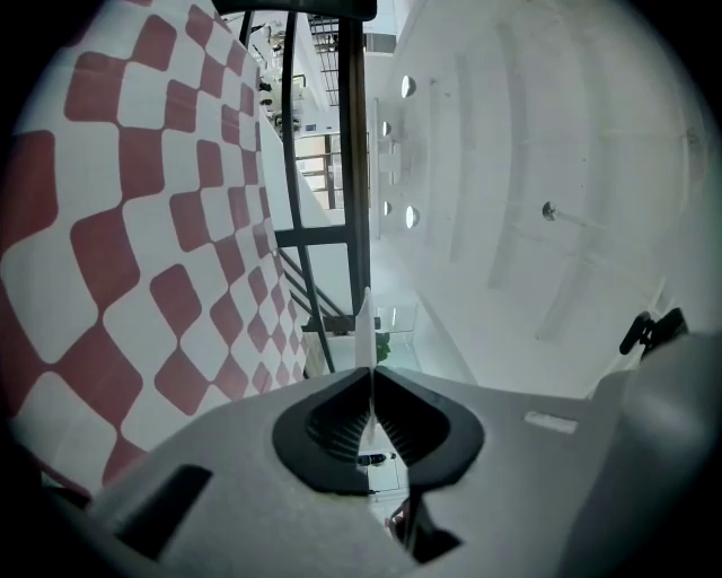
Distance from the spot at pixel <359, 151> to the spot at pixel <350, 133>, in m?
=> ~0.064 metres
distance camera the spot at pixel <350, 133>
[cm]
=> Approximately 41.2 centimetres.
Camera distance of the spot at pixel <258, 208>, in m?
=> Depth: 0.387 metres.
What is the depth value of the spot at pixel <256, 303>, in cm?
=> About 38.3 centimetres.
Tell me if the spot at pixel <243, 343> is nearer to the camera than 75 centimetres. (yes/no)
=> yes
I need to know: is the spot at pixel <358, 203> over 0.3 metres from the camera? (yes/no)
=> yes
